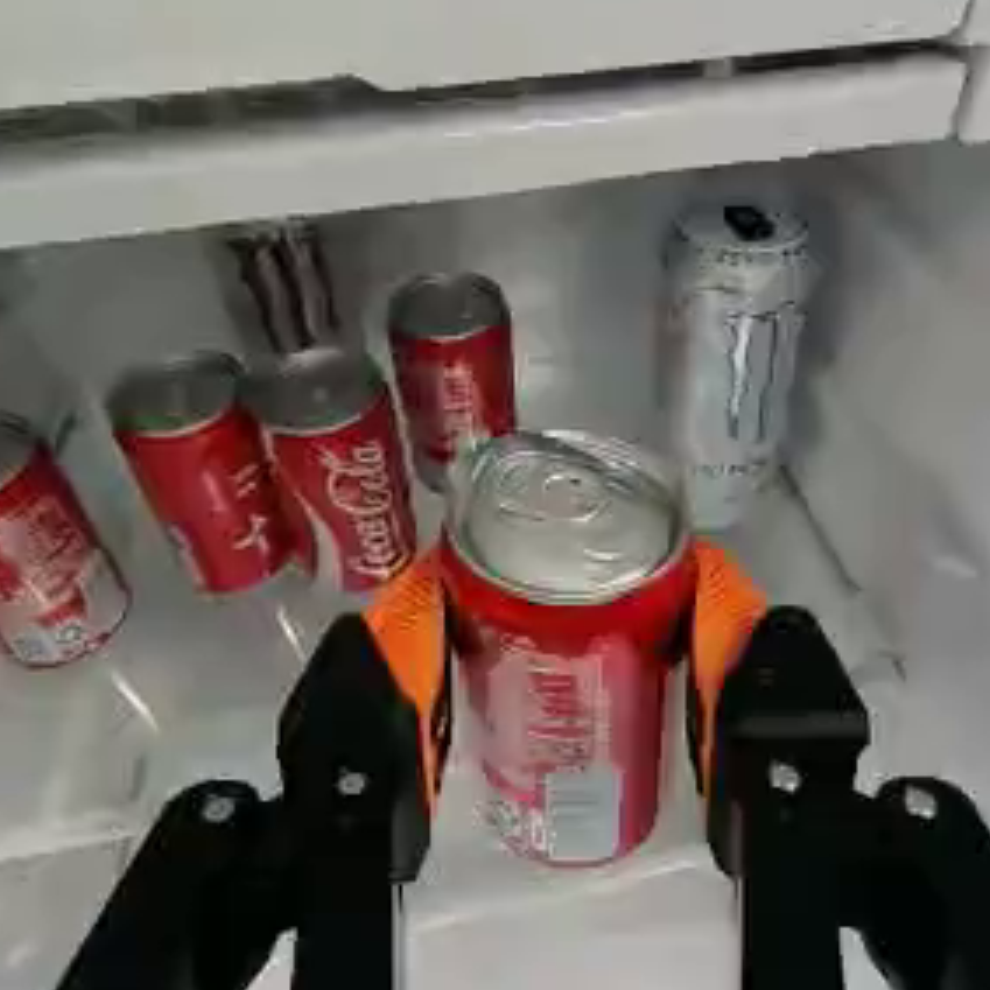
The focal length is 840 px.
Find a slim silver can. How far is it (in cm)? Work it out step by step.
Position in the image: (739, 351)
Edges: (676, 367), (795, 367)
Size in pixels = 795 - 676 = 119 px
Real size ~ 4.9 cm
Depth = focal length * real size / size in pixels = 840 * 4.9 / 119 = 34.6 cm
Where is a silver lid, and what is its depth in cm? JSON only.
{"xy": [571, 515], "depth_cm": 17.5}
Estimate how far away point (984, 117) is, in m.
0.195
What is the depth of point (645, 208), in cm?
49.9
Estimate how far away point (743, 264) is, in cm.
31.8
